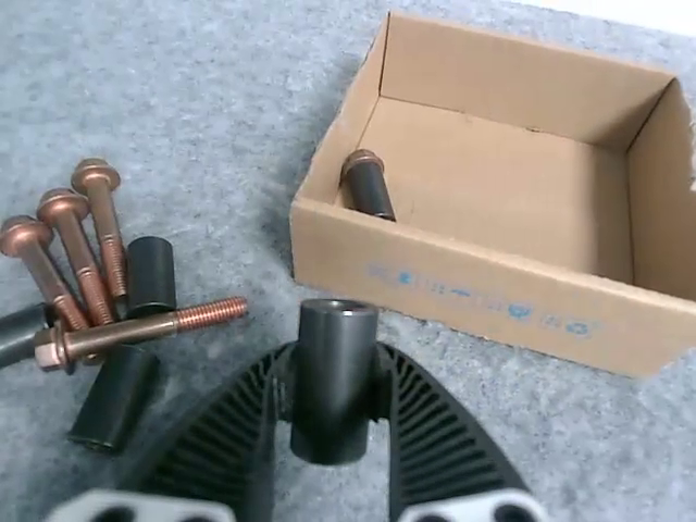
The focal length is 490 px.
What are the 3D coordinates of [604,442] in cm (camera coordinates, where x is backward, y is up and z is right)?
(-17.8, -6.5, 8.8)

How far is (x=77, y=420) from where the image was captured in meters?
0.159

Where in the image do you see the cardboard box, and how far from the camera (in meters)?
(457,287), 0.178 meters

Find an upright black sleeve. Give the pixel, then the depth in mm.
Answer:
(332, 375), 113 mm

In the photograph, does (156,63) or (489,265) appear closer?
(489,265)

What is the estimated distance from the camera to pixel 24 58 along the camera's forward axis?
0.910 feet

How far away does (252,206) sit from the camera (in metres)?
0.232

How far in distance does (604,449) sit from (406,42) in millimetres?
210

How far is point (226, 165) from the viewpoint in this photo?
9.65 inches

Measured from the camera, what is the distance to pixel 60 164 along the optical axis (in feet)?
0.771

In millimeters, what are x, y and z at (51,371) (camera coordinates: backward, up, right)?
(-178, -40, -112)

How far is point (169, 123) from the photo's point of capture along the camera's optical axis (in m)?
0.259

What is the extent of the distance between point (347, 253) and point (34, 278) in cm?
12.3

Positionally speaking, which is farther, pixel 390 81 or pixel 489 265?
pixel 390 81

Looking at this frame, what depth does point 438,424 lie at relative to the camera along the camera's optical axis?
9.6cm

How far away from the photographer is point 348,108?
0.214 metres

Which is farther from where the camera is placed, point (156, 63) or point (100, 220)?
point (156, 63)

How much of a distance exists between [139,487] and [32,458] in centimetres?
11.9

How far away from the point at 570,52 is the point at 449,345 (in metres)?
0.160
